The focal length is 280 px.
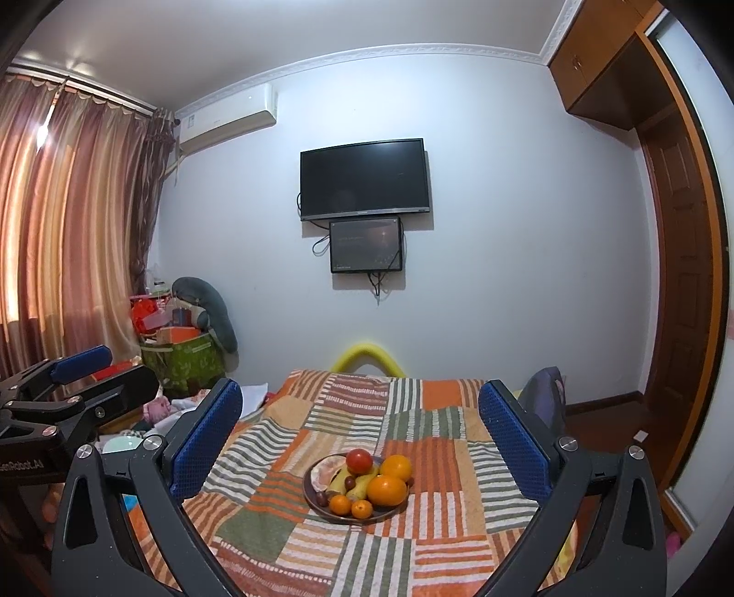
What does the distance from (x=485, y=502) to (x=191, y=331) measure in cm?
172.9

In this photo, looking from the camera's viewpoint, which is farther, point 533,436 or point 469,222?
point 469,222

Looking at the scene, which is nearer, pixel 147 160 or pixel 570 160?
pixel 570 160

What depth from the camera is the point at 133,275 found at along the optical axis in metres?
1.623

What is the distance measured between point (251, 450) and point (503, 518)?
517 mm

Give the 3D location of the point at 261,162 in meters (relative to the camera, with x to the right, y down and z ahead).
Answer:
(-0.638, -0.932, 1.620)

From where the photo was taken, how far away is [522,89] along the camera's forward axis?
1.218 meters

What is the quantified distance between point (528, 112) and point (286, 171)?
63.21 inches

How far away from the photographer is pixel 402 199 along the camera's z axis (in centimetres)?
141.6

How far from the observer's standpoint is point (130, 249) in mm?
1567

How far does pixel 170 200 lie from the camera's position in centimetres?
180.6

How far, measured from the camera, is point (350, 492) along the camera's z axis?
0.402 metres

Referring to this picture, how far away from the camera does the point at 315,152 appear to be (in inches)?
57.88

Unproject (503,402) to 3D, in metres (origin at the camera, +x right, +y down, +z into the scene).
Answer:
(0.052, 0.035, 0.088)

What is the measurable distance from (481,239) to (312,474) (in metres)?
1.401

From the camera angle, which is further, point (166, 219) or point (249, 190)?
point (166, 219)

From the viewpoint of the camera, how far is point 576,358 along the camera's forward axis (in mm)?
1373
